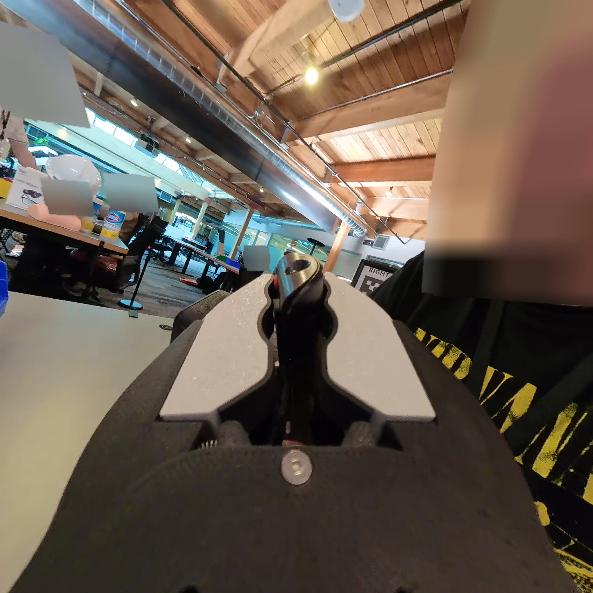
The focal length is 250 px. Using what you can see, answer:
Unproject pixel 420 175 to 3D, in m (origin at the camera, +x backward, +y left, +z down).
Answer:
(-3.698, -1.848, -1.798)

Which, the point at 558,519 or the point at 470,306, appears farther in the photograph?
the point at 470,306

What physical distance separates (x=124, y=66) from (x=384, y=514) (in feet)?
15.49

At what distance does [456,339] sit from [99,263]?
2307 millimetres

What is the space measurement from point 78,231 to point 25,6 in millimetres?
3216

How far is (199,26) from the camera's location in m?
3.14

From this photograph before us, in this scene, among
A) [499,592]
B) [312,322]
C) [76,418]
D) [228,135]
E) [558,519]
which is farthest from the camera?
[228,135]

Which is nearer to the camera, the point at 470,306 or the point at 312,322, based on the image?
the point at 312,322

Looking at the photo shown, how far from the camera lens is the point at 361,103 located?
10.480 feet

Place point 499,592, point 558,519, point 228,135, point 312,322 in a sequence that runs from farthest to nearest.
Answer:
point 228,135, point 558,519, point 312,322, point 499,592

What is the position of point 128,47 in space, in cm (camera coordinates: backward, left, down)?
(-306.9, 207.0, -306.8)

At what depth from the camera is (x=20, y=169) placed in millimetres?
1322

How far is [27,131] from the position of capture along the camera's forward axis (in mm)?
4784

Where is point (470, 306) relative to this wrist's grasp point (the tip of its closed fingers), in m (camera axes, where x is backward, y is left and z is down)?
(-0.150, -0.205, 0.023)

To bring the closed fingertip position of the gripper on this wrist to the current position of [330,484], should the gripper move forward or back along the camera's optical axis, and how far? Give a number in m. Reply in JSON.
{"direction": "back", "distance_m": 0.096}

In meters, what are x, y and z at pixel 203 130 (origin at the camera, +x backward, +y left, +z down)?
(-3.829, 1.433, -2.560)

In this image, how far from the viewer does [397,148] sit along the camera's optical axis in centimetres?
377.6

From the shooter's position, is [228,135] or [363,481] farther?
[228,135]

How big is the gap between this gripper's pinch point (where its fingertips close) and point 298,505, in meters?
0.11

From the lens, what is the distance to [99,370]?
37.5cm

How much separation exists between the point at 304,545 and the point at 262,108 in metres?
5.01

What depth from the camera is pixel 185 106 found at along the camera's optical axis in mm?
3579

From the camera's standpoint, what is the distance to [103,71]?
9.899 ft

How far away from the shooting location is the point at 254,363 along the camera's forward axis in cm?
7.6

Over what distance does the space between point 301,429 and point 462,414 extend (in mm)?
67

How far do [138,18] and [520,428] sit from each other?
448.5 cm

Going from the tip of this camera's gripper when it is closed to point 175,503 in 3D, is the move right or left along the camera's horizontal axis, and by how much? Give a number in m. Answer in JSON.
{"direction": "left", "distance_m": 0.022}
